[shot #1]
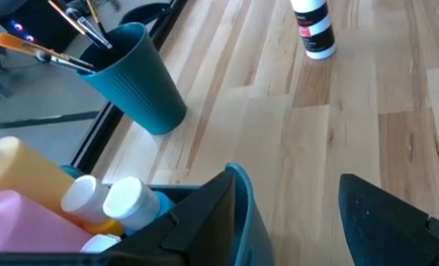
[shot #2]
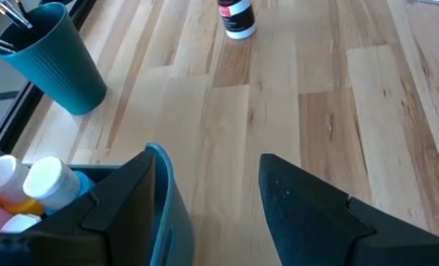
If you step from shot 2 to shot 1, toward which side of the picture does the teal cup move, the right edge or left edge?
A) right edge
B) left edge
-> A)
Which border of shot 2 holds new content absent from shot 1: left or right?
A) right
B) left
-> A)
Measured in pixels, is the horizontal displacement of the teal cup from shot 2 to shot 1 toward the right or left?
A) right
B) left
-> A)
